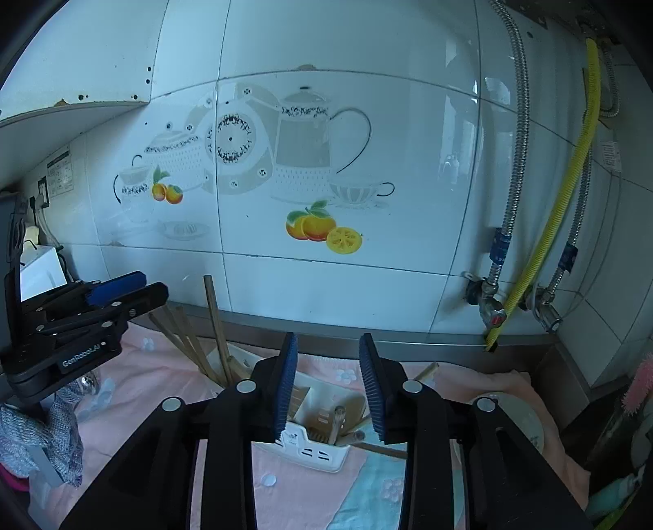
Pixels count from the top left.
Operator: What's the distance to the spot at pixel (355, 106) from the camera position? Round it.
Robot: Maybe 24 centimeters.
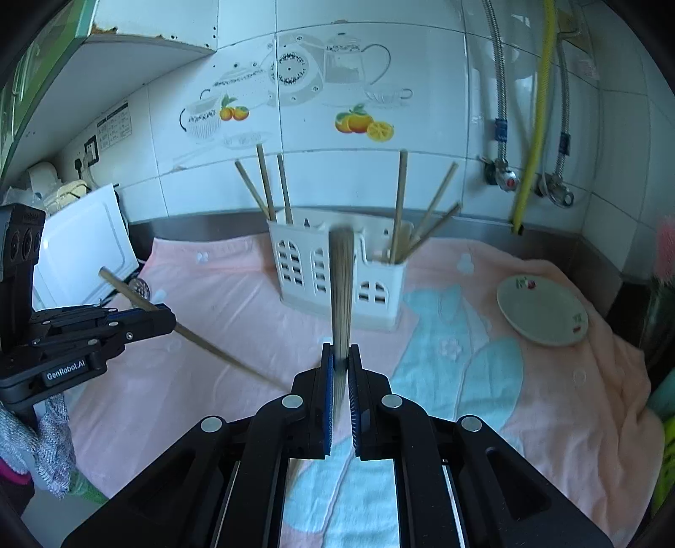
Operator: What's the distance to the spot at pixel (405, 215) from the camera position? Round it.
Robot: Maybe 44 centimeters.
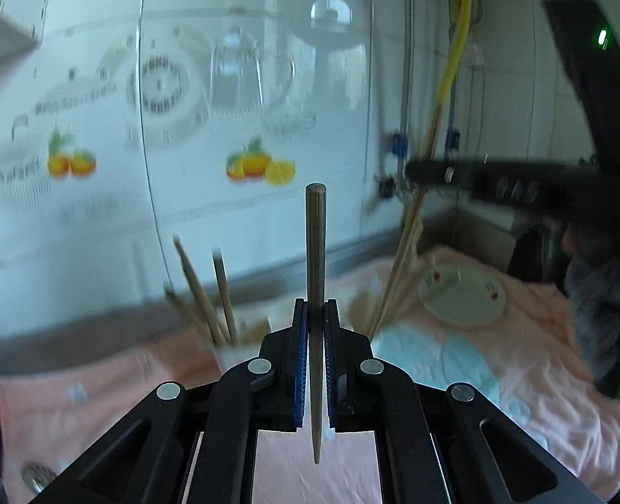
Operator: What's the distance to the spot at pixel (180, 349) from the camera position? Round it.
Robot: Maybe 37 centimeters.
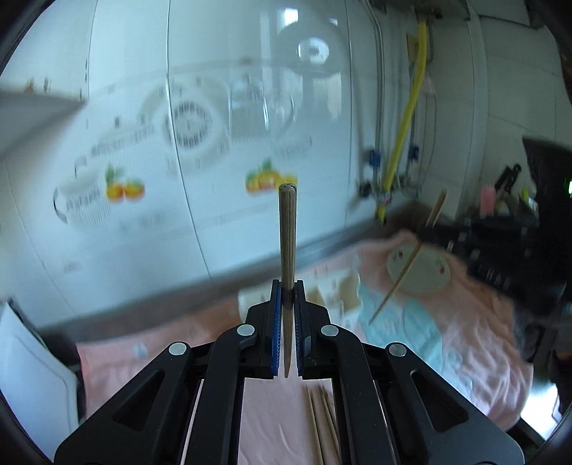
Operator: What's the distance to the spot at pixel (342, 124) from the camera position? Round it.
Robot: Maybe 39 centimeters.
